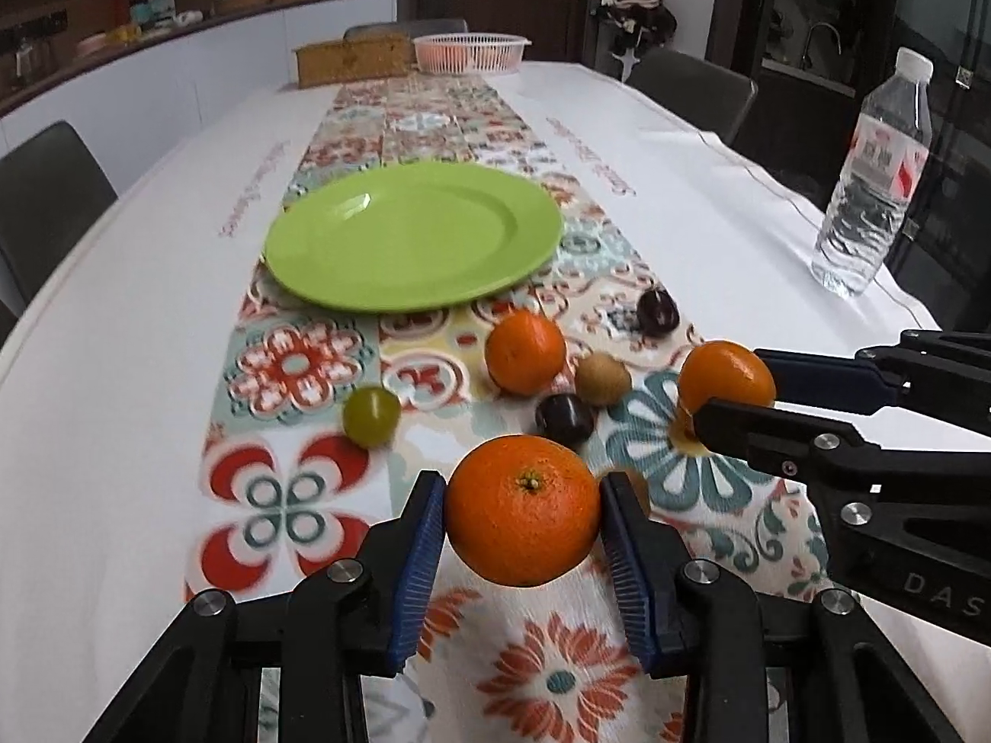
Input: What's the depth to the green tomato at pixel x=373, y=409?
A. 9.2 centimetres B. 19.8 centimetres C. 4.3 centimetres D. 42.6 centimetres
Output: B
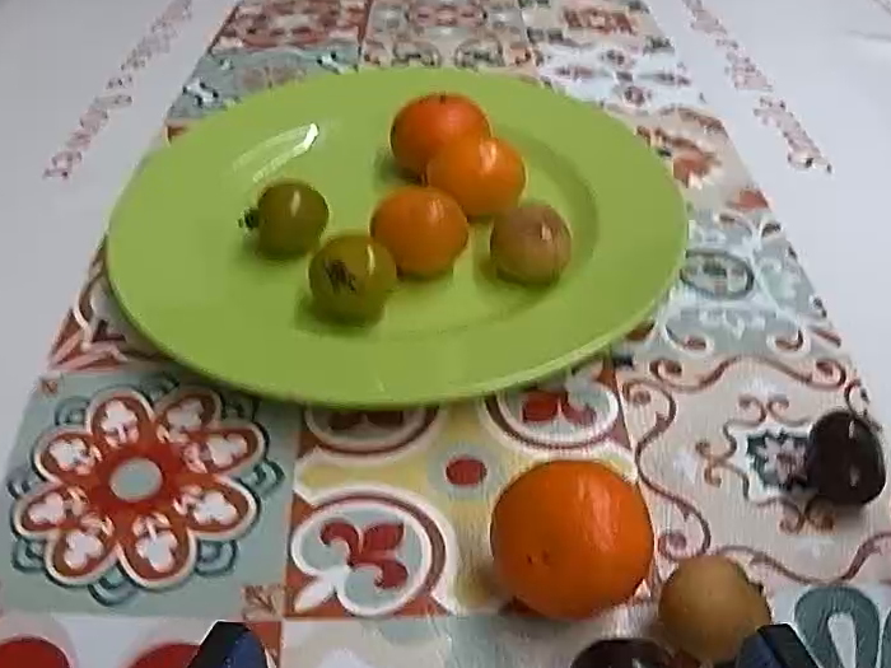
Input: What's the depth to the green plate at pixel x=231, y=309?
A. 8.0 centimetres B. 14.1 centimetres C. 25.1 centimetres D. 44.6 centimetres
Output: C
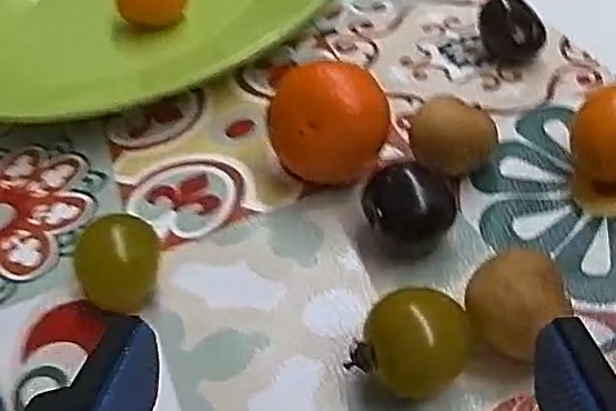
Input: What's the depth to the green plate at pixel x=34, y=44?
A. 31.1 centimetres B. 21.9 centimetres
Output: A
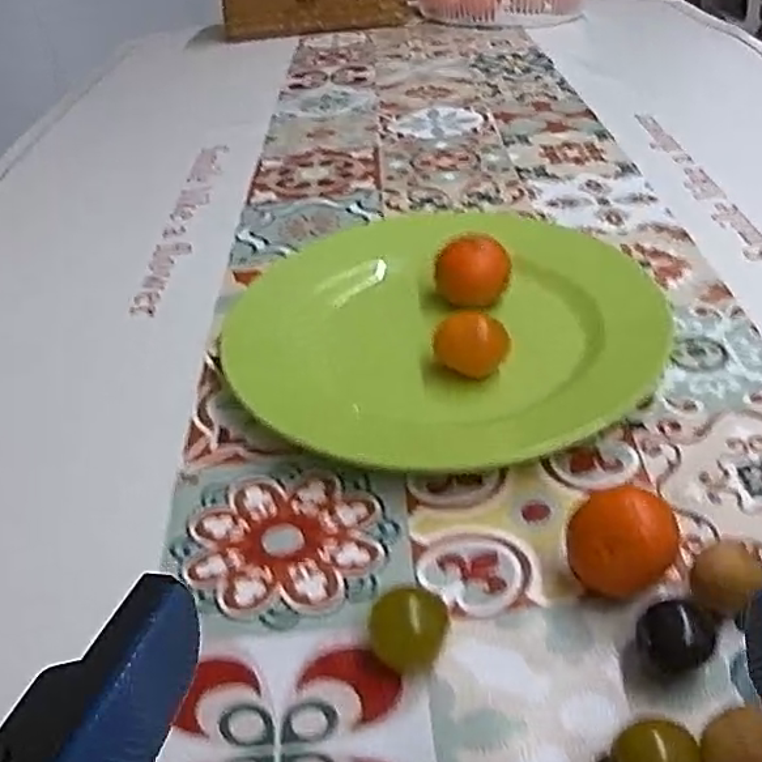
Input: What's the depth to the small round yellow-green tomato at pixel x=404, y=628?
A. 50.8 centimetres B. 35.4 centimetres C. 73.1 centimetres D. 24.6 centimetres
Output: D
